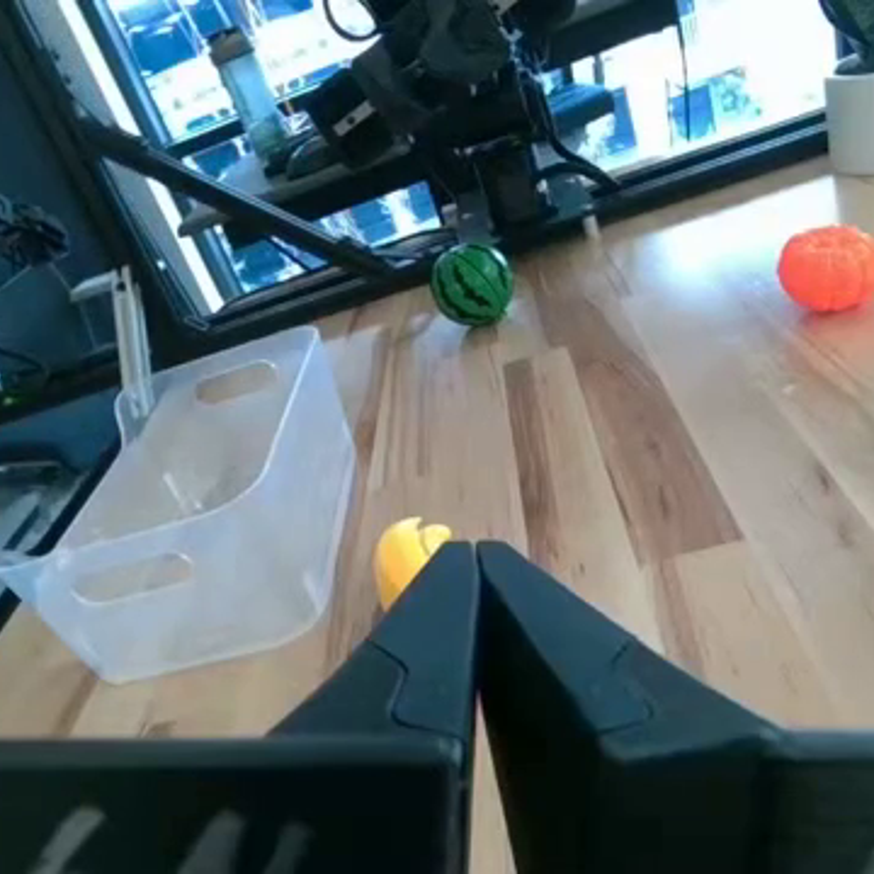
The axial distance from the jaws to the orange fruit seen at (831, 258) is 0.341 m.
